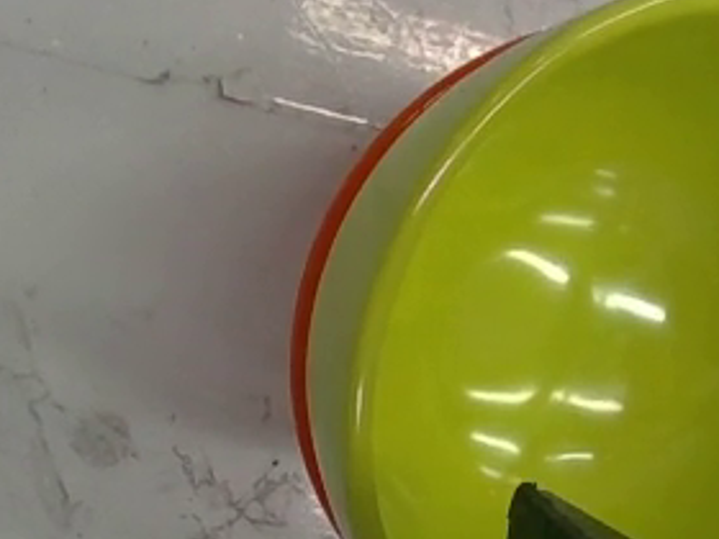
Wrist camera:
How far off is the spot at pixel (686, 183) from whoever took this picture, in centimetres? The spot at pixel (686, 183) has a depth from the camera of 18.7 cm.
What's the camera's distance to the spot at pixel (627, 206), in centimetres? The distance from the camera to the spot at pixel (627, 206) is 19.1 cm.
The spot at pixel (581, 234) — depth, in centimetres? Along the camera's viewing axis, the spot at pixel (581, 234) is 19.4 cm out.
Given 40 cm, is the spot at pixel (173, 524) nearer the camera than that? yes
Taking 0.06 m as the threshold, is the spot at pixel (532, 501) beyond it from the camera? yes
